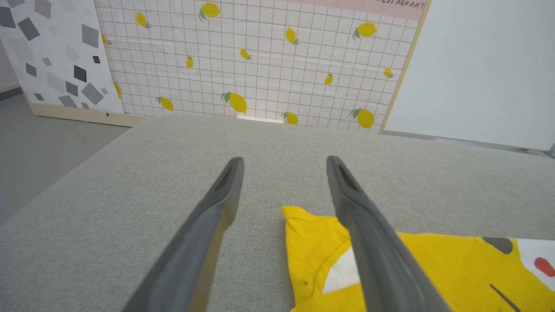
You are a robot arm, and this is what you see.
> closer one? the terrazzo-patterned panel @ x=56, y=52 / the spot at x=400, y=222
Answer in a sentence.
Of the two, the terrazzo-patterned panel @ x=56, y=52 and the spot at x=400, y=222, the one nearest the camera is the spot at x=400, y=222.
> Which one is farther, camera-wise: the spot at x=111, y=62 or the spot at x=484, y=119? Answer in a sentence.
Of the pair the spot at x=111, y=62 and the spot at x=484, y=119, the one farther out is the spot at x=484, y=119.
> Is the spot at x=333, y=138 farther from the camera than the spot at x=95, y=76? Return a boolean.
false
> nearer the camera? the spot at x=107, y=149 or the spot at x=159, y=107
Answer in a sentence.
Looking at the spot at x=107, y=149 and the spot at x=159, y=107, what sits nearer the lens is the spot at x=107, y=149.
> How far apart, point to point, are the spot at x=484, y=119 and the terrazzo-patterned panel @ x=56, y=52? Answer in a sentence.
From the spot at x=484, y=119 to the terrazzo-patterned panel @ x=56, y=52 it is 2.102 m.
